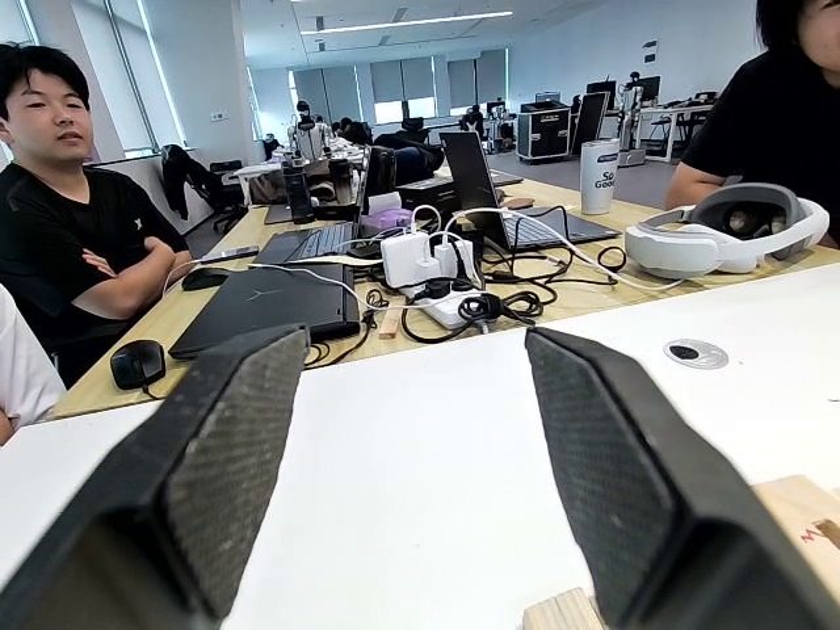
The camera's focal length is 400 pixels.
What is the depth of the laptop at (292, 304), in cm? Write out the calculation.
Actual size ≈ 26.9 cm
Edges: (198, 317), (351, 296)
Apparent size = √((351 - 198)² + (317 - 296)²) = 154 px
Distance = focal length × actual size / apparent size = 400 × 26.9 / 154 = 69.9 cm
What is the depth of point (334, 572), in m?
0.273
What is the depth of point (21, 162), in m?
0.829
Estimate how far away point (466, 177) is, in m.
0.916
